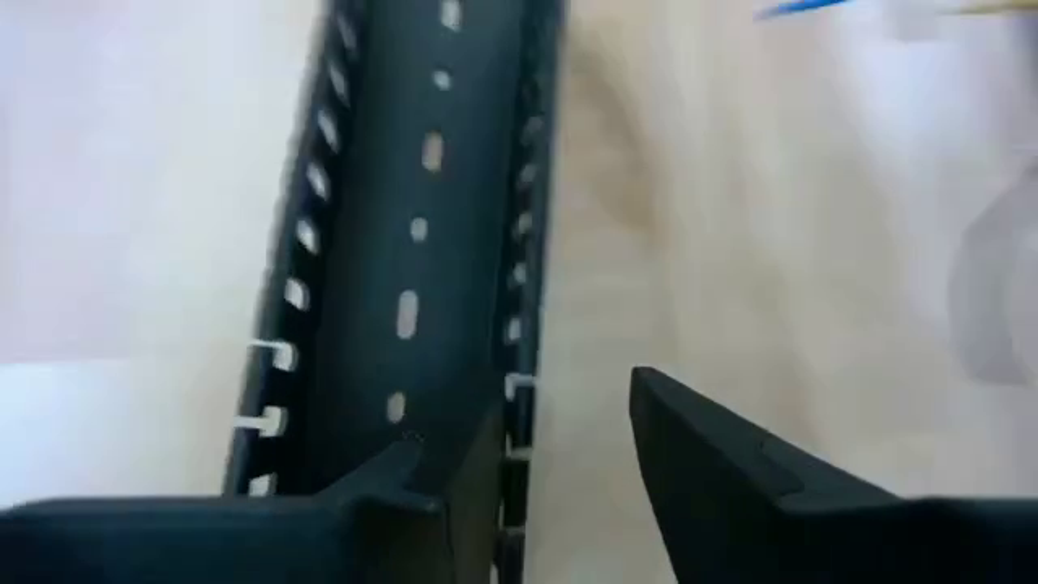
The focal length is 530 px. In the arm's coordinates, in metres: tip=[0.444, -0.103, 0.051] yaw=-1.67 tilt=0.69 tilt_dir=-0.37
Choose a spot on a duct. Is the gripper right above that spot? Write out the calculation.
Duct: at (414, 244)
Going straight down, the gripper lands at: (525, 410)
Gap right in the image: about -0.035 m
Gap up in the image: about 0.044 m
Image right, in the arm's axes = (cos(yaw), sin(yaw)) = (cos(-1.67), sin(-1.67)) = (-0.099, -0.995)
Image up, in the arm's axes = (-sin(yaw), cos(yaw)) = (0.995, -0.099)
Move = gap right * image right + gap up * image up = -0.035 * (-0.099, -0.995) + 0.044 * (0.995, -0.099) = (0.047, 0.030) m
Goal = tip + move = (0.444, -0.103) + (0.047, 0.030) = (0.491, -0.073) m
Length of the move = sqrt(0.047^2 + 0.030^2) = 0.056 m
Lined up (within 0.02 m)? 0.056 >= 0.02, so no
